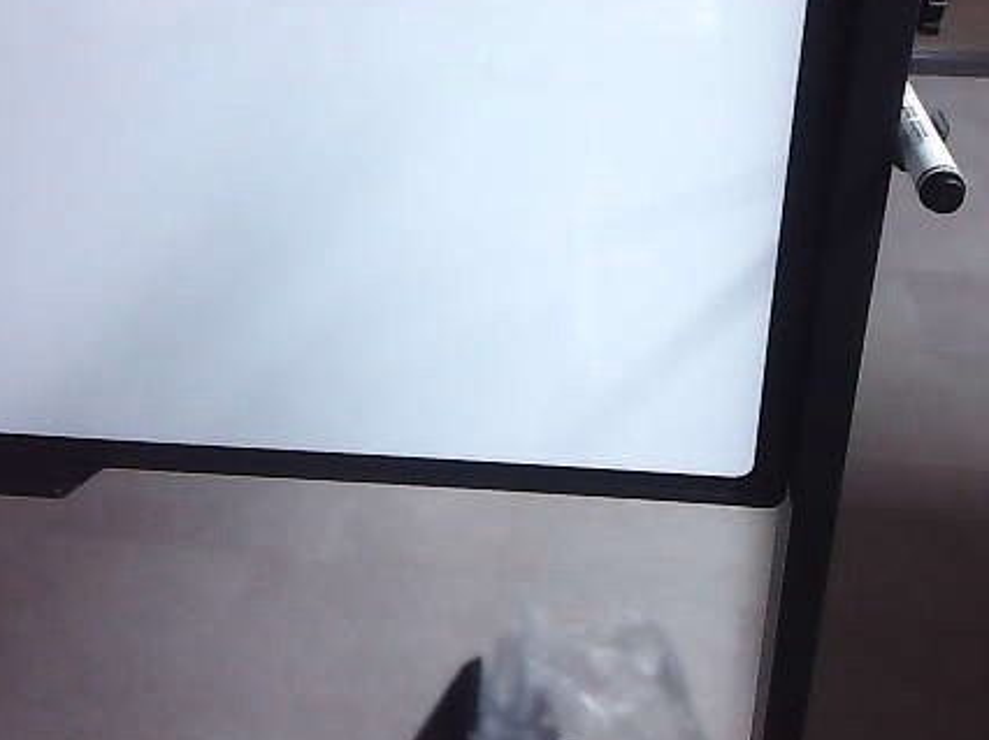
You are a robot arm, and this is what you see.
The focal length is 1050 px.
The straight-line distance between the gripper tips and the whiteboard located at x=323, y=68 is 13 in.
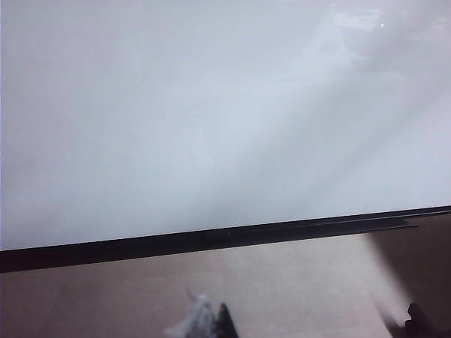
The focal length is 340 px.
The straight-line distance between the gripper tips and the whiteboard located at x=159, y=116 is 13 in.
